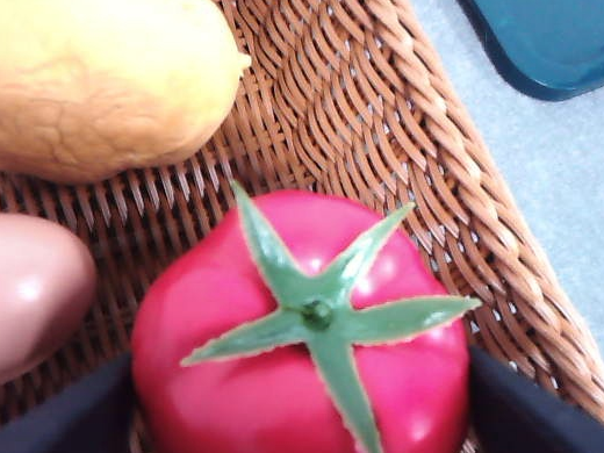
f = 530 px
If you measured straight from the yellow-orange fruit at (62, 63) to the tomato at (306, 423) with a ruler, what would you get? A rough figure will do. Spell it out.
four inches
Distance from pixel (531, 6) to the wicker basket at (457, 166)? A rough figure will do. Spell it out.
six inches
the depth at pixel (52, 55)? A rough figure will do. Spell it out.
five inches
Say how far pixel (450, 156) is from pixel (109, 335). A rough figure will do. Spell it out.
five inches
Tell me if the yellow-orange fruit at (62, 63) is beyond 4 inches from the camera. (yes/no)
yes
